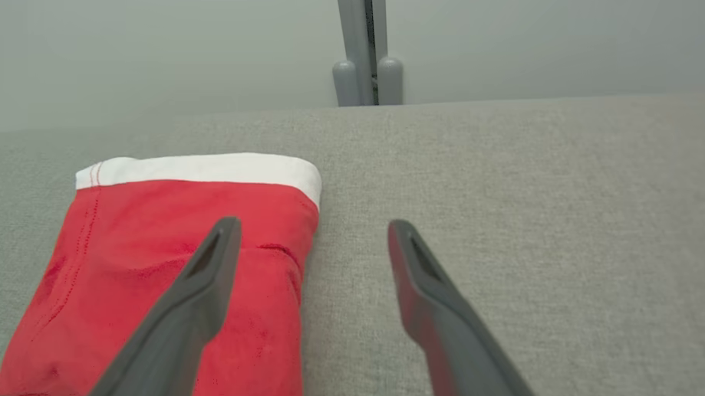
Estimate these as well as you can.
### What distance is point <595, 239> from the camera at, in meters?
0.220 meters

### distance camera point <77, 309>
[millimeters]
171 millimeters

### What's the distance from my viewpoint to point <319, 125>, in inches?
13.0 inches

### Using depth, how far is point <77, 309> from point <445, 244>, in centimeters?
20.0 centimeters

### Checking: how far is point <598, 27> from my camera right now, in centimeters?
50.7 centimeters

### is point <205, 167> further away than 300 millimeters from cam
no

